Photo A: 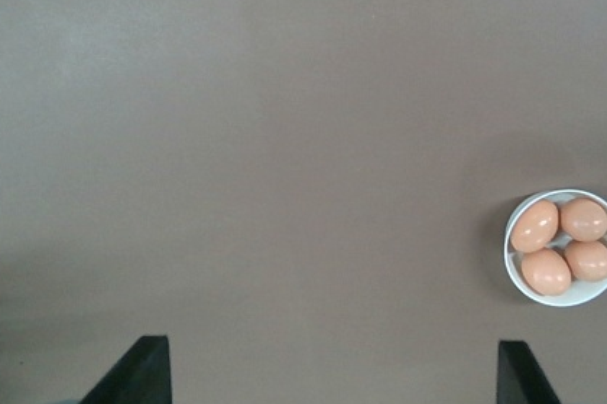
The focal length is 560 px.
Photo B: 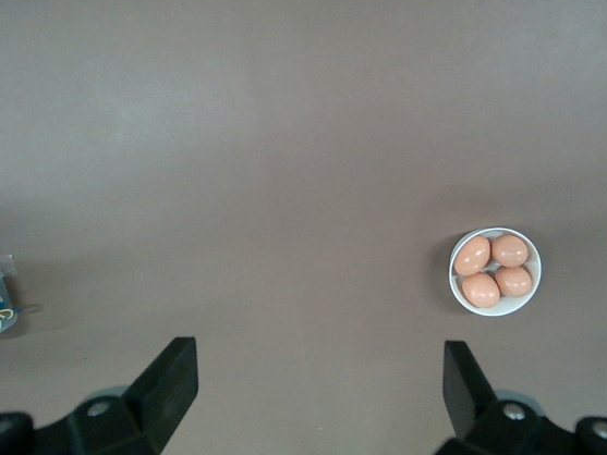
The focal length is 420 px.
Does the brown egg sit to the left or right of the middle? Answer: right
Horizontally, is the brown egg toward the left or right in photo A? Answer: right
